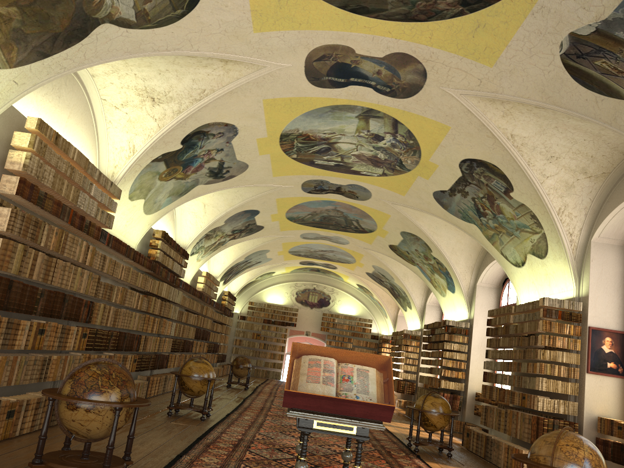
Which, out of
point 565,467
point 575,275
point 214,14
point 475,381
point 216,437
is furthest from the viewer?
point 475,381

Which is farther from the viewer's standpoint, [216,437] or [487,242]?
[487,242]

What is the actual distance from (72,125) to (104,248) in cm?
286

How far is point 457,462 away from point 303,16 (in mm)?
9858

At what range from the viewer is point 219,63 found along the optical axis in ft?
34.3

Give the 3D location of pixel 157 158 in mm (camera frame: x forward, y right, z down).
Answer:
(12791, -3657, -2052)

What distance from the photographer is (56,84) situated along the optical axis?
989 cm

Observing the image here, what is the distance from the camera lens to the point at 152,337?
53.8 ft

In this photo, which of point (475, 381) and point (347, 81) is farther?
point (475, 381)

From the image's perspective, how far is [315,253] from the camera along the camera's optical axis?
30.4 m

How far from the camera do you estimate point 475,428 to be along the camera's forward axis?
48.1ft

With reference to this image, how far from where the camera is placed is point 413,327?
2940 cm

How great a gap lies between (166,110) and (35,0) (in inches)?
182

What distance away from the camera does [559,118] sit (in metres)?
10.3

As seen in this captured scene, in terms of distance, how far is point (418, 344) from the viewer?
2712 centimetres

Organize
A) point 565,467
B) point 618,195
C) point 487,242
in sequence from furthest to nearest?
point 487,242
point 618,195
point 565,467

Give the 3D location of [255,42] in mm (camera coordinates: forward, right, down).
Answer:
(9789, -1021, -3657)

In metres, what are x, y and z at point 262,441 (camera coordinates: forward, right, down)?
(10.88, -0.99, 3.96)

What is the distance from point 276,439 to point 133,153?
7.01 meters

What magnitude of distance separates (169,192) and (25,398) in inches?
299

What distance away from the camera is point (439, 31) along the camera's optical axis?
29.7 feet

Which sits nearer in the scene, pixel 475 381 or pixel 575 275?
pixel 575 275

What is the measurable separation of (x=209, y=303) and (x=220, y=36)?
17.8 meters
